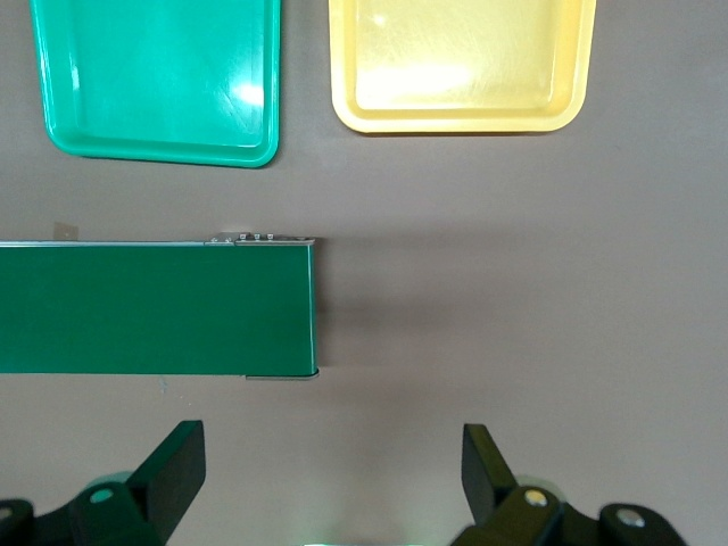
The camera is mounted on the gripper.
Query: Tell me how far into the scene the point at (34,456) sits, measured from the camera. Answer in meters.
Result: 0.612 meters
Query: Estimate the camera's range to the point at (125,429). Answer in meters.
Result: 0.599 meters
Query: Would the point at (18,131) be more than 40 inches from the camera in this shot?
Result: no
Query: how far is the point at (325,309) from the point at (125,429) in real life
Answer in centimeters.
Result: 33.0 centimeters
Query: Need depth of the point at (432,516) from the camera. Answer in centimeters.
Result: 63.1 centimeters
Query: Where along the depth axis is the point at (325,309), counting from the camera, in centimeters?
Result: 54.9 centimeters
